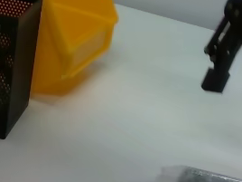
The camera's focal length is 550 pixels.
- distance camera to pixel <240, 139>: 54.9 cm
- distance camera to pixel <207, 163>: 49.3 cm
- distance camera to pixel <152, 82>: 63.6 cm
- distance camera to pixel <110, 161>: 46.4 cm
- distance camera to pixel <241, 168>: 49.6 cm
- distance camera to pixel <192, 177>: 45.0 cm
